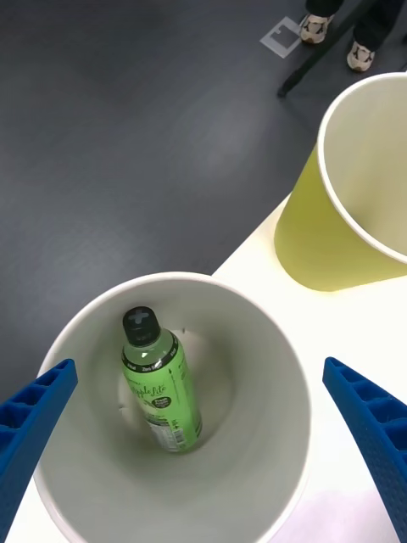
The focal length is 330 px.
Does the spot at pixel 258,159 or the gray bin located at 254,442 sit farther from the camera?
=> The spot at pixel 258,159, it's more distant.
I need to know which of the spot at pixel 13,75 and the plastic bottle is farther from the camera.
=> The spot at pixel 13,75 is deeper.
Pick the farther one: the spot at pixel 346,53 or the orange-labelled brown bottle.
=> This image doesn't seem to have an orange-labelled brown bottle in it.
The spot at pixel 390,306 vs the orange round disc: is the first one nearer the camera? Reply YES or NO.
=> I don't see the orange round disc anywhere in the frame.
